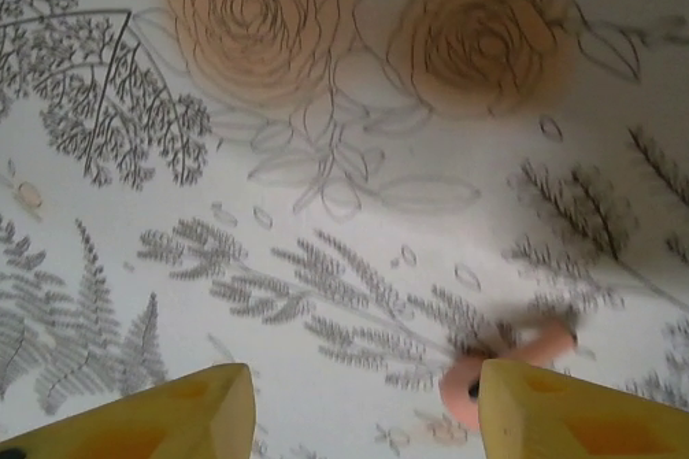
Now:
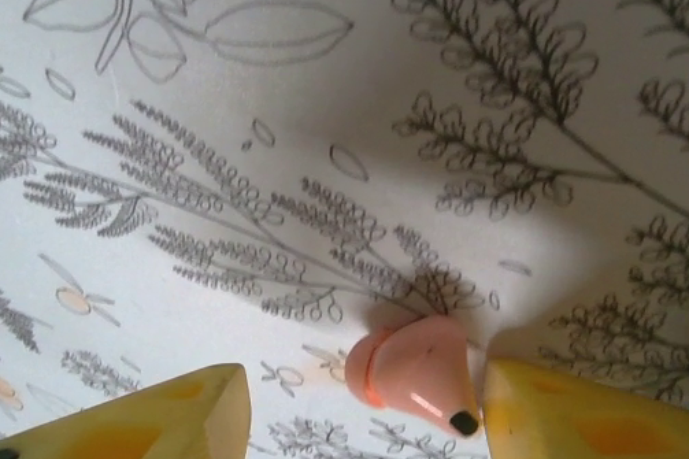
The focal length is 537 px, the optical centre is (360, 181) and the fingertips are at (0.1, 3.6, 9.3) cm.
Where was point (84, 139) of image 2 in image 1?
[270, 253]
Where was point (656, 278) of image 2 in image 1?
[685, 361]
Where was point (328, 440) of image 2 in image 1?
out of view
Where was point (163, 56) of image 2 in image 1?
[344, 205]
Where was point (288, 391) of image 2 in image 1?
[395, 450]
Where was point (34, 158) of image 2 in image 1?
[227, 265]
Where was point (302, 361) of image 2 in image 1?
[410, 423]
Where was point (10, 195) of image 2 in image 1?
[197, 290]
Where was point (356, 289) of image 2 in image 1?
[461, 366]
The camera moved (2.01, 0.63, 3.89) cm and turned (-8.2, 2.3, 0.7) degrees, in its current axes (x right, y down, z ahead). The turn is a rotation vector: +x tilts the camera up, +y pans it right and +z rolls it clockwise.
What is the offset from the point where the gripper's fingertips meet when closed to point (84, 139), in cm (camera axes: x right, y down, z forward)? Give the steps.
In image 1: (270, 253)
Lens distortion: small
With the camera's turn undone = (270, 253) rotated by (8.2, -2.3, -0.7) degrees = (249, 177)
Shift in x = 249 - 84 = 165 px
Pixels from centre = 249 - 360 = -111 px
Depth = (focal length * move right - pixels from centre * move ahead) / shift = (537 * 2.01 - (-111) * 3.89) / 165 = (1079.37 - (-431.79)) / 165 = 1511.16 / 165 = 9.2 cm
Right of the camera = (x - centre x) * depth / focal length = (84 - 360) * 9.2 / 537 = -4.7 cm
Down from the camera = (y - centre y) * depth / focal length = (139 - 181) * 9.2 / 537 = -0.7 cm
From the fingertips = (right, down, depth) - fingertips = (-4.7, -0.7, 9.2) - (0.1, 3.6, 9.3) = (-4.8, -4.3, -0.1) cm
Would the fingertips close on that exact spot? no
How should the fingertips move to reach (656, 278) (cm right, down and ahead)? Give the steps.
In image 1: (685, 361)
Lens distortion: small
With the camera's turn undone = (685, 361) rotated by (8.2, -2.3, -0.7) degrees = (647, 272)
Shift in x = 647 - 656 = -9 px, too small to triangulate
Depth by eye ≈ 7.4 cm
Right of the camera = (x - centre x) * depth / focal length = (656 - 360) * 7.4 / 537 = 4.1 cm
Down from the camera = (y - centre y) * depth / focal length = (278 - 181) * 7.4 / 537 = 1.3 cm
From the fingertips = (right, down, depth) - fingertips = (4.1, 1.3, 7.4) - (0.1, 3.6, 9.3) = (4.0, -2.3, -1.9) cm
Would the fingertips close on that exact spot? no
